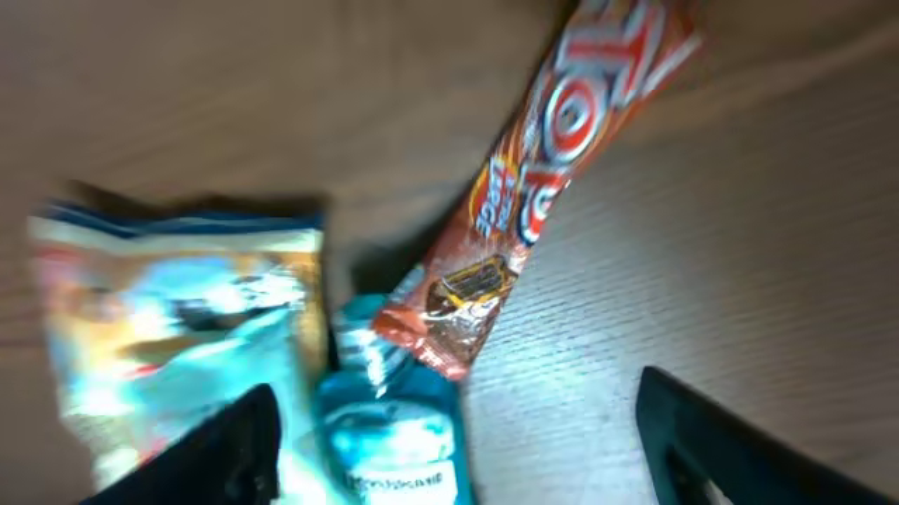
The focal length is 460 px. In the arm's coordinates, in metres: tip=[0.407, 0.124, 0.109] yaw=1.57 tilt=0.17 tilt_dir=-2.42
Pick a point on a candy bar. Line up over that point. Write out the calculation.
Candy bar: pixel (551, 169)
Going straight down, the gripper lands at: (473, 263)
Offset right in the image ≈ 0.029 m
Offset up in the image ≈ 0.040 m
Image right, in the arm's axes = (cos(yaw), sin(yaw)) = (cos(1.57), sin(1.57)) = (0.001, 1.000)
Image up, in the arm's axes = (-sin(yaw), cos(yaw)) = (-1.000, 0.001)
Move = offset right × image right + offset up × image up = 0.029 × (0.001, 1.000) + 0.040 × (-1.000, 0.001) = (-0.040, 0.029) m
Target = tip + move = (0.407, 0.124) + (-0.040, 0.029) = (0.367, 0.153) m
Length of the move = √((-0.040)² + 0.029²) = 0.049 m
Lined up before moving (within 0.02 m)? 0.049 ≥ 0.02, so no
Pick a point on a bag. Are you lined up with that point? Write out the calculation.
Bag: pixel (170, 316)
Going straight down, the gripper lands at: (473, 263)
Offset right in the image ≈ -0.129 m
Offset up in the image ≈ -0.024 m
Image right, in the arm's axes = (cos(yaw), sin(yaw)) = (cos(1.57), sin(1.57)) = (0.001, 1.000)
Image up, in the arm's axes = (-sin(yaw), cos(yaw)) = (-1.000, 0.001)
Move = offset right × image right + offset up × image up = -0.129 × (0.001, 1.000) + (-0.024) × (-1.000, 0.001) = (0.024, -0.129) m
Target = tip + move = (0.407, 0.124) + (0.024, -0.129) = (0.431, -0.005) m
Length of the move = √(0.024² + (-0.129)²) = 0.131 m
Lined up (within 0.02 m)? 0.131 ≥ 0.02, so no
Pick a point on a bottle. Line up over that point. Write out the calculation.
Bottle: pixel (395, 442)
Going straight down, the gripper lands at: (473, 263)
Offset right in the image ≈ -0.033 m
Offset up in the image ≈ -0.086 m
Image right, in the arm's axes = (cos(yaw), sin(yaw)) = (cos(1.57), sin(1.57)) = (0.001, 1.000)
Image up, in the arm's axes = (-sin(yaw), cos(yaw)) = (-1.000, 0.001)
Move = offset right × image right + offset up × image up = -0.033 × (0.001, 1.000) + (-0.086) × (-1.000, 0.001) = (0.086, -0.033) m
Target = tip + move = (0.407, 0.124) + (0.086, -0.033) = (0.493, 0.091) m
Length of the move = √(0.086² + (-0.033)²) = 0.092 m
Lined up before moving (within 0.02 m)? 0.092 ≥ 0.02, so no
